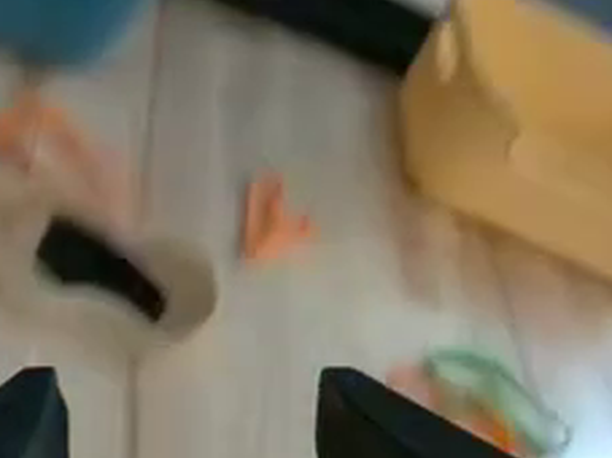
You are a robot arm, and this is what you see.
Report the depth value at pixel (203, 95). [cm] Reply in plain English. About 47.9 cm from the camera.
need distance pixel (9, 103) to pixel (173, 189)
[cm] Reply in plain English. The distance is about 8.7 cm.
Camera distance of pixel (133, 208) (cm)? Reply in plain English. Somewhere near 39.1 cm.
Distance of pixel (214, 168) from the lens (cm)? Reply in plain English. 44.2 cm from the camera.
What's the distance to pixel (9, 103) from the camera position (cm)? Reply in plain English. Roughly 39.3 cm.
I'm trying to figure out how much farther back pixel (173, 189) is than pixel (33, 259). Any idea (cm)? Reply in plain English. 7.3 cm farther.
